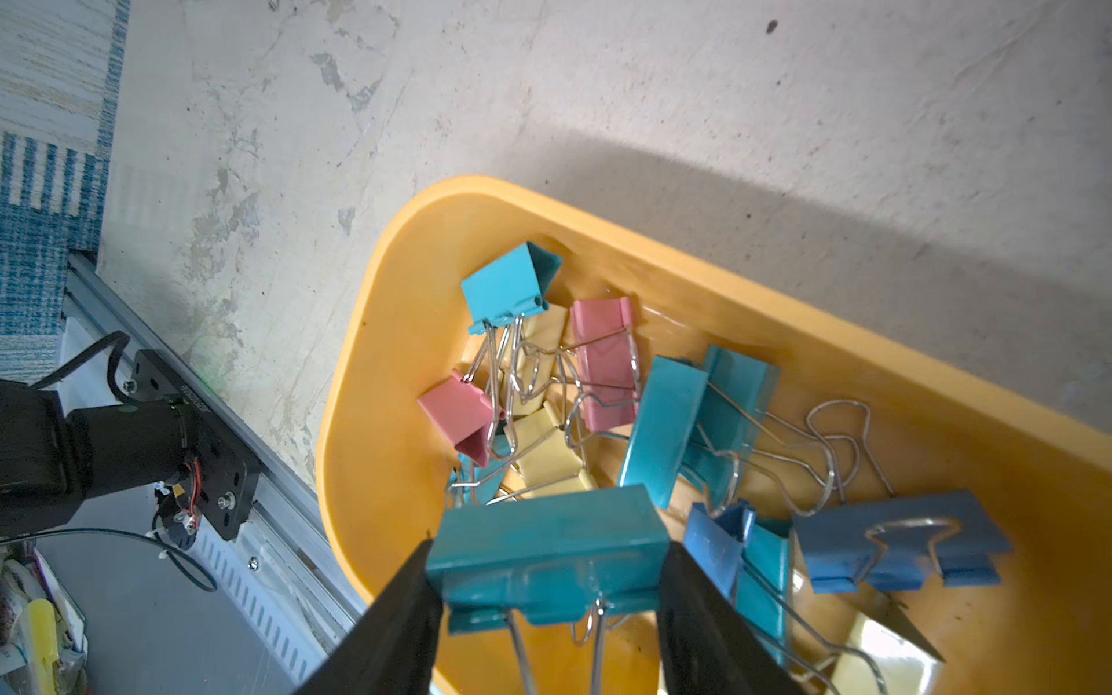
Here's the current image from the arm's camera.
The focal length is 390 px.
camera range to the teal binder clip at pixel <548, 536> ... 0.082 meters
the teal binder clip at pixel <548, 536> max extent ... 0.049 meters
